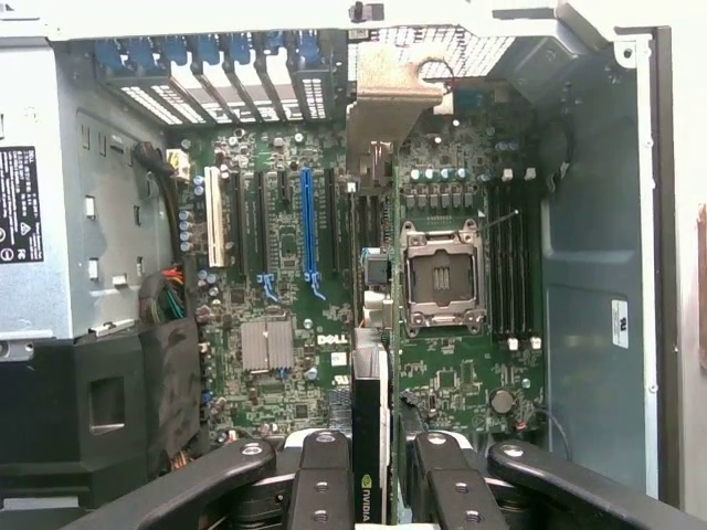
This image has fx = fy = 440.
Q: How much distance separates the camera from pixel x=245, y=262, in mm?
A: 384 mm.
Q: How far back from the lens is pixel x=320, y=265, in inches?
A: 15.2 in.
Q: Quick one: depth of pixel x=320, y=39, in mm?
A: 268 mm.
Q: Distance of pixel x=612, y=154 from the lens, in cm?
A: 27.5 cm.
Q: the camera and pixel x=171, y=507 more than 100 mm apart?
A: No.
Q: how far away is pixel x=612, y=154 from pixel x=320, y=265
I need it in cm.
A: 23.4 cm.
